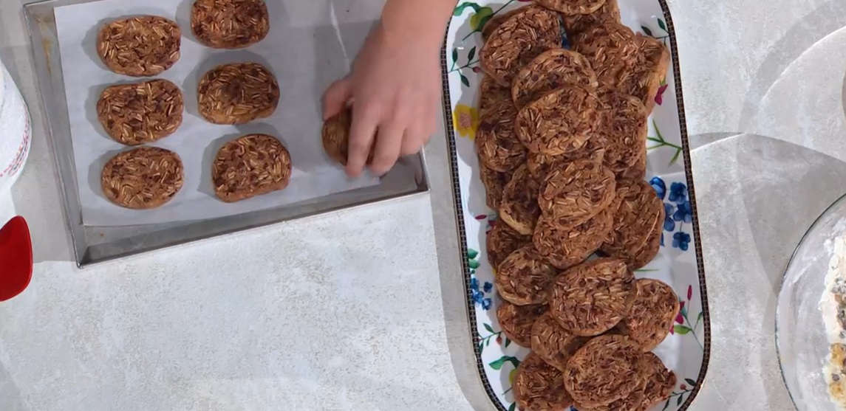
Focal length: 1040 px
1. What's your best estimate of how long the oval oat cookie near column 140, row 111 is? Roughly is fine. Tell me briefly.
Roughly 82 millimetres.
